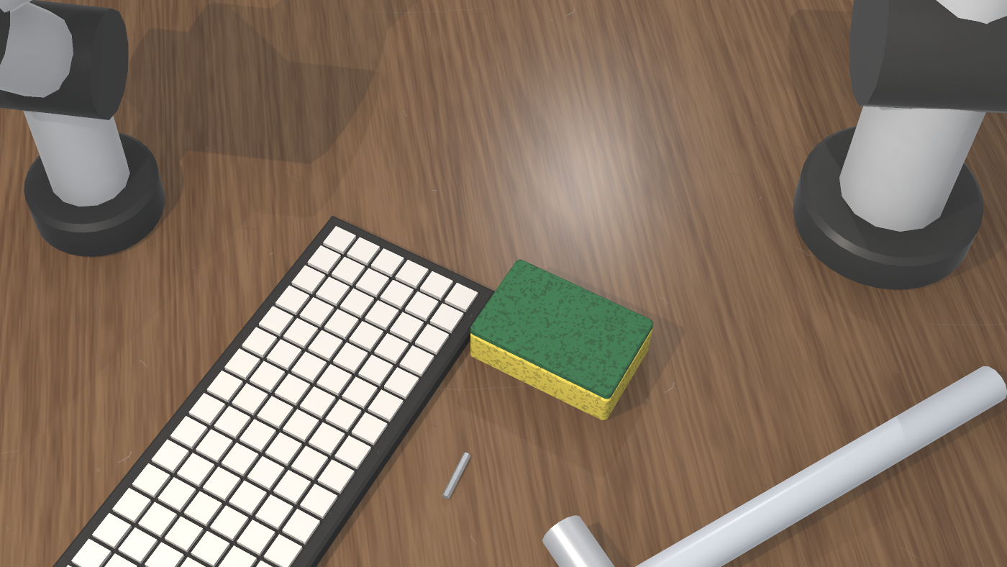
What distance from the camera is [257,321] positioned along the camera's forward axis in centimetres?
93.0

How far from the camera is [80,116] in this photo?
34.89 inches

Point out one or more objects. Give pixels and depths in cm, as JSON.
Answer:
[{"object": "keyboard", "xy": [291, 414], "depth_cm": 89.1}]

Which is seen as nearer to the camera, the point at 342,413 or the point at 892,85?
the point at 892,85

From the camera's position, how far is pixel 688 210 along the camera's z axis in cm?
101.0

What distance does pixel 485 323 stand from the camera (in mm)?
910

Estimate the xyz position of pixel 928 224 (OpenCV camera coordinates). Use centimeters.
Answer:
(28.6, -4.0, 96.1)

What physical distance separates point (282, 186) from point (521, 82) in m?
0.200

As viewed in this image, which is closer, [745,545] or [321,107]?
[745,545]

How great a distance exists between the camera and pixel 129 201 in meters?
0.959

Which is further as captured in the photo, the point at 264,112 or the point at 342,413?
the point at 264,112

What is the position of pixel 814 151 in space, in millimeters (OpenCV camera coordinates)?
(218, -92, 1000)

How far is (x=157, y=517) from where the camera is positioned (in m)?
0.845

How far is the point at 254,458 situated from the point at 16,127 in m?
0.344

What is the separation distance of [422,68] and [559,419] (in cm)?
31.9

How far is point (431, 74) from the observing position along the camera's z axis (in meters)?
1.080

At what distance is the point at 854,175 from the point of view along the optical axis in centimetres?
95.0

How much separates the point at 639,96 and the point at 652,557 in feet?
1.256
